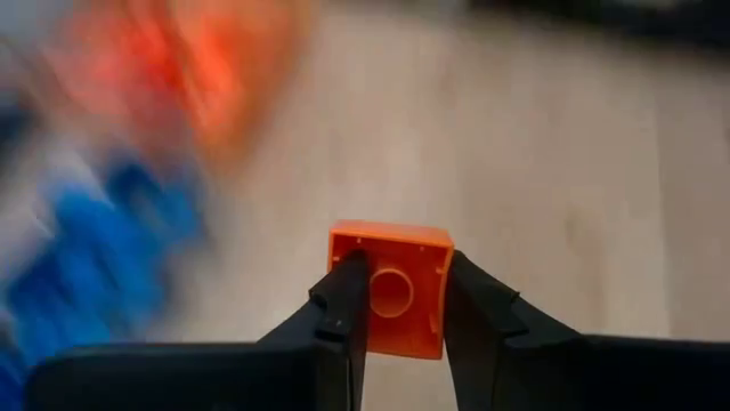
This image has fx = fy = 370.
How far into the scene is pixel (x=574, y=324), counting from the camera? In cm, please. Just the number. 25.9
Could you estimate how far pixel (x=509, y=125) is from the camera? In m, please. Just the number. 0.320
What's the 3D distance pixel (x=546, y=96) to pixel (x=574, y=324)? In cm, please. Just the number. 19.9
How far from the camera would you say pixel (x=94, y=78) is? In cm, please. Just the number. 31.2
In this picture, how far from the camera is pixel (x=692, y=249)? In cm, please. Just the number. 28.1
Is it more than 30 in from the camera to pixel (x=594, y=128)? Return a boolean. false
